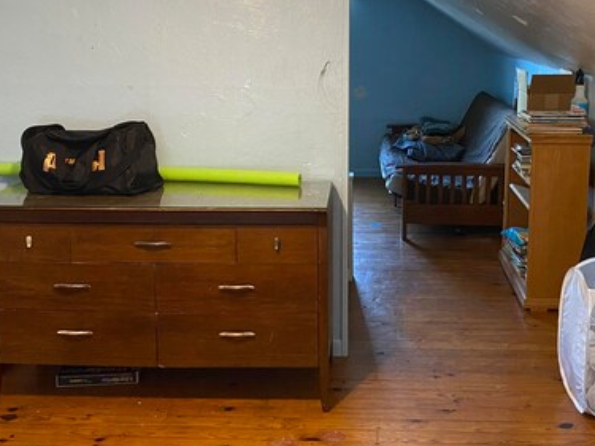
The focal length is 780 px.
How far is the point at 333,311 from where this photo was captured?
3.36 m

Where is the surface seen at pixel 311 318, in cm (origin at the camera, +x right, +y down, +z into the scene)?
(5, 34, 282)

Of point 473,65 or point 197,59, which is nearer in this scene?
point 197,59

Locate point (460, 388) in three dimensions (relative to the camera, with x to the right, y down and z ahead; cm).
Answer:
(64, 64, 304)

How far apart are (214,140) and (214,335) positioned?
82 cm

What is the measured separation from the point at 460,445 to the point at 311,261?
800 mm

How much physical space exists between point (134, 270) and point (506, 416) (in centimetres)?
144

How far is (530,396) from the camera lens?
2966mm

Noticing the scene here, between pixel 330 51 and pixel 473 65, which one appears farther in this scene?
pixel 473 65

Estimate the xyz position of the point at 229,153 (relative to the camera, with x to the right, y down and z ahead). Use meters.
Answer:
(-0.28, -0.29, 3.21)

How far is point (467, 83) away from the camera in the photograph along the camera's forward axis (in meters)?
6.99

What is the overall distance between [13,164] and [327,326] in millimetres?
1472

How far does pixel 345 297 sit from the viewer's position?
11.0ft

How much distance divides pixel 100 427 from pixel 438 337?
150 centimetres

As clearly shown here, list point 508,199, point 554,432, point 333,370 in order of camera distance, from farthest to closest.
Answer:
1. point 508,199
2. point 333,370
3. point 554,432

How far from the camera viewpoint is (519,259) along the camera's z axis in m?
4.00

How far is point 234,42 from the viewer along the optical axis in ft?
10.2

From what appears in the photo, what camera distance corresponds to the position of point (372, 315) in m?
3.79

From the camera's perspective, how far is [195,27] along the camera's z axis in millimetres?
3100

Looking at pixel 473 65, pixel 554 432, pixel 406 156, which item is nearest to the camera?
pixel 554 432

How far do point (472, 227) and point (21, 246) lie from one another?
10.7ft

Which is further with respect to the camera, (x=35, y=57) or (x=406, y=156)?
(x=406, y=156)

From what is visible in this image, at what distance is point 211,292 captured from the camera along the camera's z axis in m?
2.83
